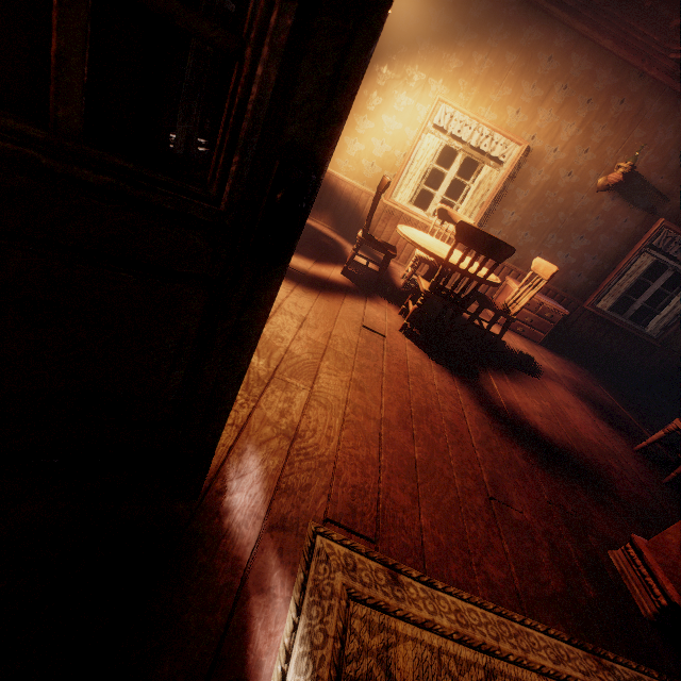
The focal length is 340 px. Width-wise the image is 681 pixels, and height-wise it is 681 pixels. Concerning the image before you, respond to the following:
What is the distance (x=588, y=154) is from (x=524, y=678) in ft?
20.8

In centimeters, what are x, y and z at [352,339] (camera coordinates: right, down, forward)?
(11, 0, 292)

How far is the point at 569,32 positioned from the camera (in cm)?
453

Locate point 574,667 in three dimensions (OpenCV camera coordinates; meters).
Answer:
(0.94, 1.32, 1.37)

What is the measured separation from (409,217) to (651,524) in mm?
4867

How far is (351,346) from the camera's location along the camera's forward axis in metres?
2.82

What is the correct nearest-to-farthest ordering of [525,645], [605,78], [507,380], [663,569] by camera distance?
[525,645]
[663,569]
[507,380]
[605,78]

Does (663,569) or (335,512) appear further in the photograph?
(663,569)

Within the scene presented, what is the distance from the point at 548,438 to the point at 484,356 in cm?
121

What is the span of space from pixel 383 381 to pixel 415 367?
21.8 inches

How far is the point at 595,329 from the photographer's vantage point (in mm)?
6203

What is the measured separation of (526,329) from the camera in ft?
18.7

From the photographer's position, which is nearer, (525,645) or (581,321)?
(525,645)

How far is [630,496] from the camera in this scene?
281 centimetres

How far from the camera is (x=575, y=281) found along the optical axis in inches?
233

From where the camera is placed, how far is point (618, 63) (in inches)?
181

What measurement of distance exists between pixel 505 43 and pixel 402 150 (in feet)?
5.96

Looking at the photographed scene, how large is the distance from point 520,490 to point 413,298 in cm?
218

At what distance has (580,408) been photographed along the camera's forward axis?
4074 millimetres

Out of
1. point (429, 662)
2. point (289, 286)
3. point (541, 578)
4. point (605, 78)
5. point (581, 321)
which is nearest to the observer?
point (429, 662)

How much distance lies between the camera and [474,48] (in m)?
4.73

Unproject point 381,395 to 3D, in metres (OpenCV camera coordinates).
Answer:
(0.29, 0.39, 2.42)
